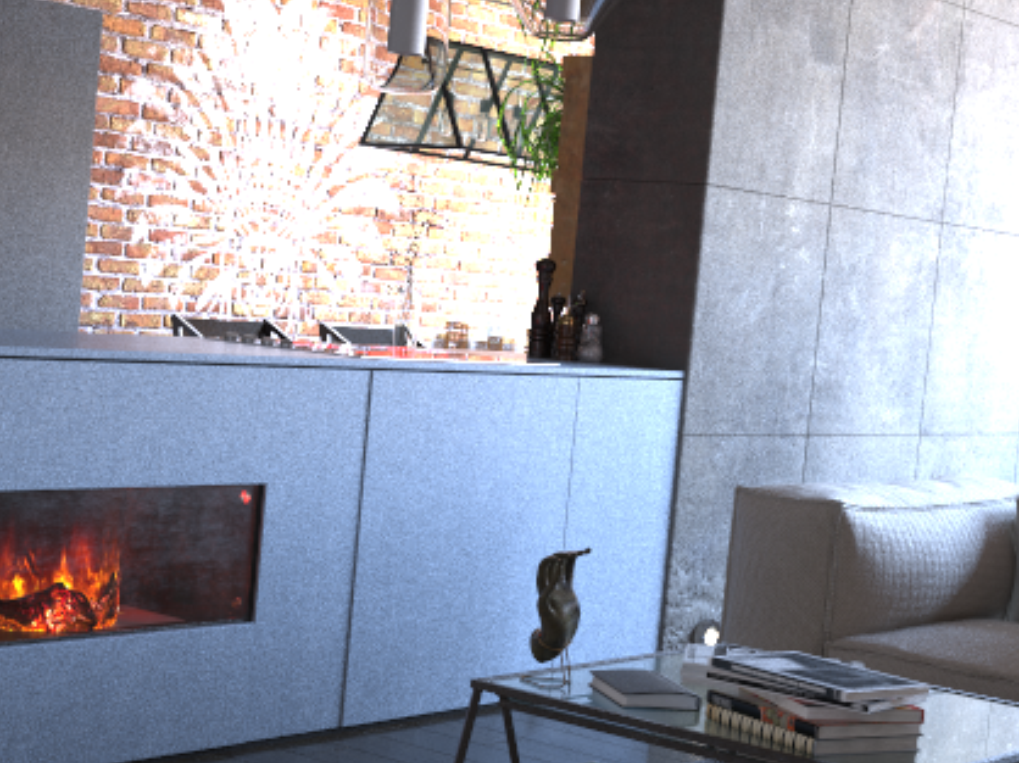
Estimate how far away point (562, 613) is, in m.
3.392
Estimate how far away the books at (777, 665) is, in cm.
365.0
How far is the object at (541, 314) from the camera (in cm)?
589.6
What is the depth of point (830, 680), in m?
3.222
